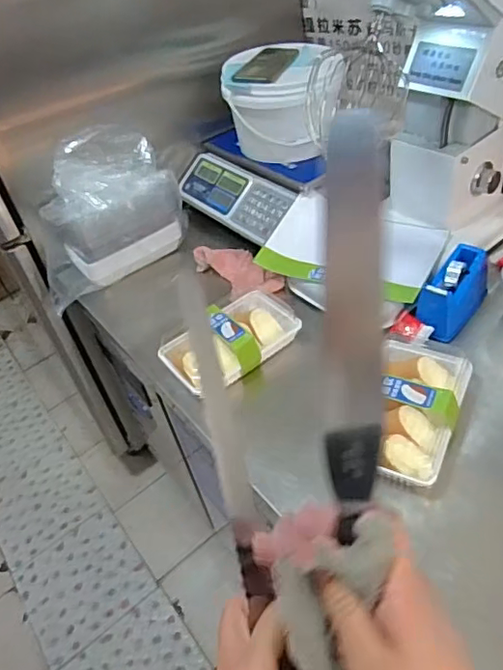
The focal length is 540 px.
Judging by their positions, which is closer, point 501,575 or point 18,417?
point 501,575

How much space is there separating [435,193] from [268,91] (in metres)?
0.353

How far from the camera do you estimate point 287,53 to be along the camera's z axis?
1.000 metres

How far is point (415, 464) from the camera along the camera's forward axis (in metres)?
0.648

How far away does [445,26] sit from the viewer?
79.0 centimetres

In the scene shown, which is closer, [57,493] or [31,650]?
[31,650]

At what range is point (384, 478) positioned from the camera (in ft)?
2.202

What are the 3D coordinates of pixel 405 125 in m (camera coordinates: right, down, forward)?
(0.258, -0.350, 0.898)

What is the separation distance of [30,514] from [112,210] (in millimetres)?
1053

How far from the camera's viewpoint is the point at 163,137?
3.895 feet

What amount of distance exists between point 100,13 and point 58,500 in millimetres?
1379

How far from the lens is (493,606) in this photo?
0.566 metres

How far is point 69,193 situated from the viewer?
954mm

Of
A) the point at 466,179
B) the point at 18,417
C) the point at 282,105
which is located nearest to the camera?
the point at 466,179

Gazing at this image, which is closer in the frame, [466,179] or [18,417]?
[466,179]

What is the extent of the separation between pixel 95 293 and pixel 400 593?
876 mm

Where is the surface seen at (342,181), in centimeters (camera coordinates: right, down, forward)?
(16.3, -27.7, 97.2)

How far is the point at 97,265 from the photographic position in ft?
3.302

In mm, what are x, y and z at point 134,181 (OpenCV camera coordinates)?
(-216, -283, 984)

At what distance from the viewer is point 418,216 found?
90.8 centimetres

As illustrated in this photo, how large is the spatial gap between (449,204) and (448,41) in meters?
0.241

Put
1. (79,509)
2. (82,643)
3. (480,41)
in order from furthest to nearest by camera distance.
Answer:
1. (79,509)
2. (82,643)
3. (480,41)

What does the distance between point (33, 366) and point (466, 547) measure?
1776mm
